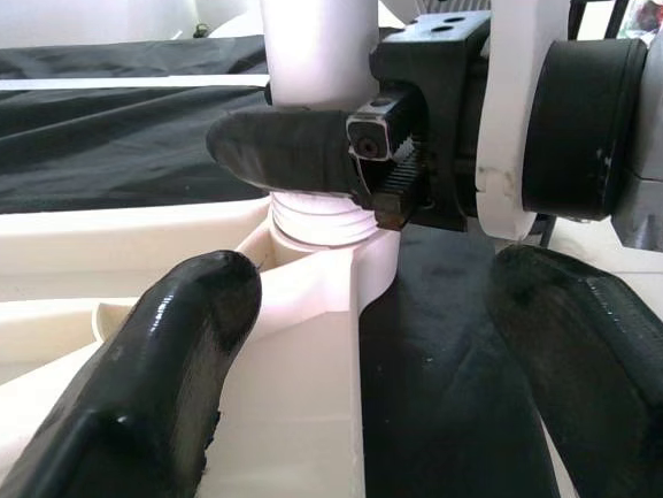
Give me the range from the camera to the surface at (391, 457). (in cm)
Approximately 16.1 centimeters.
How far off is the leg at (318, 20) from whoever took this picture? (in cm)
The depth is 13.3 centimeters.
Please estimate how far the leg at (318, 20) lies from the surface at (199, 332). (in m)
It's about 0.102 meters.
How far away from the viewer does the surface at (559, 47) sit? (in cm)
The surface at (559, 47) sits about 10.4 centimeters away.
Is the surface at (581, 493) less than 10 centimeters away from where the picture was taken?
yes
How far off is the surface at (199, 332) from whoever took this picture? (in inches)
About 2.7 inches.
